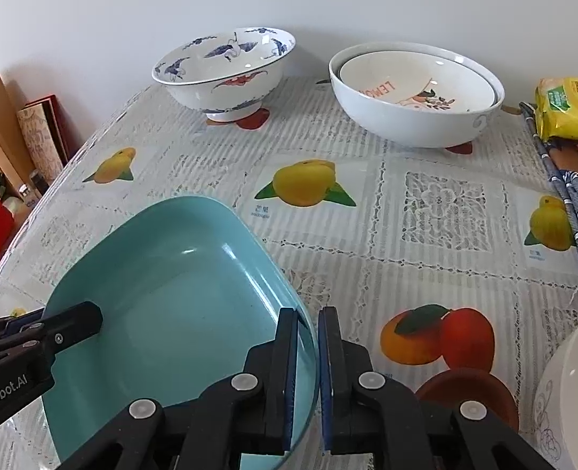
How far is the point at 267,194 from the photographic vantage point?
0.30 m

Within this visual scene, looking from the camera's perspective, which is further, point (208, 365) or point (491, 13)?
point (491, 13)

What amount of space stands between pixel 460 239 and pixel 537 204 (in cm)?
10.3

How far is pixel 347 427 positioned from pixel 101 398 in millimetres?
147

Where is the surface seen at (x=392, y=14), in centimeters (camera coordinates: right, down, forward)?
(13.6, -30.0, 35.9)

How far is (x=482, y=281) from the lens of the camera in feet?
0.73

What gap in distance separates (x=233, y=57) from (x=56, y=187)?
313 millimetres

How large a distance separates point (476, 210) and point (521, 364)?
0.14 m

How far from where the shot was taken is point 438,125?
0.853ft

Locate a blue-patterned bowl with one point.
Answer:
(225, 73)

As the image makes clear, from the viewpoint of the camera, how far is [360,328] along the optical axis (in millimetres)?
215

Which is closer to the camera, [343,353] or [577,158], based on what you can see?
[343,353]

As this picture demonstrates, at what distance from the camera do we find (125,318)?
6.28 inches

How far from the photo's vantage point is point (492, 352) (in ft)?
0.61

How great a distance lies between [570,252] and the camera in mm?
223

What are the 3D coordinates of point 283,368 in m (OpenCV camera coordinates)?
(-0.002, 0.034, 0.080)

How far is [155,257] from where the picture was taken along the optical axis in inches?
6.60

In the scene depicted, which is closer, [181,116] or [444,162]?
[444,162]
